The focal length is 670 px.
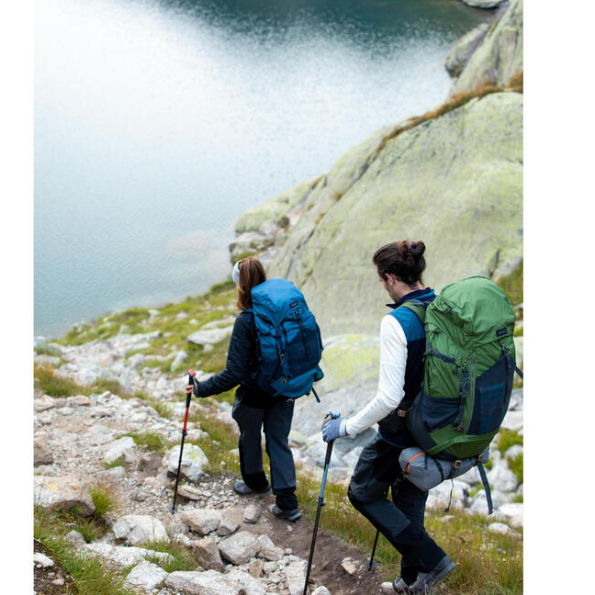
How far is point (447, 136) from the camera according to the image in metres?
15.9

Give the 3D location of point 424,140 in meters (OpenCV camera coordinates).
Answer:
(3.03, -3.73, 16.26)

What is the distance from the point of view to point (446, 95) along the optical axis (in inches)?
1597

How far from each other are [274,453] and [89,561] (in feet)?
7.77

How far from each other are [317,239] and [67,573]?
12850 millimetres

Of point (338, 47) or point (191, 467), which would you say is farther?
point (338, 47)

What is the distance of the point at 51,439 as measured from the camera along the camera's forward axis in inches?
329

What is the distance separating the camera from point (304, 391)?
241 inches

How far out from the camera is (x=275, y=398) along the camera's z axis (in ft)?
20.8

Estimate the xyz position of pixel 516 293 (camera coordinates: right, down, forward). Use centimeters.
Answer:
(404, -7, 1258)

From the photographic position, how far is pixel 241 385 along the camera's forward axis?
6.44 meters

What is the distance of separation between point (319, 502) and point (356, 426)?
100 cm

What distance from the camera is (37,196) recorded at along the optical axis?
3138cm

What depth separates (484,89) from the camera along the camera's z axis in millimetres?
16420

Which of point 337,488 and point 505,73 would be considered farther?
point 505,73

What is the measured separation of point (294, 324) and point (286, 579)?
2.18 meters

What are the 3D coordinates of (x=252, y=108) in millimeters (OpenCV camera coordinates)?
(-2763, -11441, 41073)

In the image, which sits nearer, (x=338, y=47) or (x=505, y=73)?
(x=505, y=73)

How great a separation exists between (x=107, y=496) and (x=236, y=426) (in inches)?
172

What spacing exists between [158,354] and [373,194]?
6928 mm

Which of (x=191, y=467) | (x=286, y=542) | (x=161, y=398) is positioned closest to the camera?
(x=286, y=542)

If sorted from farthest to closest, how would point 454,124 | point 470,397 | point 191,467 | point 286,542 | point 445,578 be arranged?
point 454,124, point 191,467, point 286,542, point 445,578, point 470,397

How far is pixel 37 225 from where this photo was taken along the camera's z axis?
30.1m
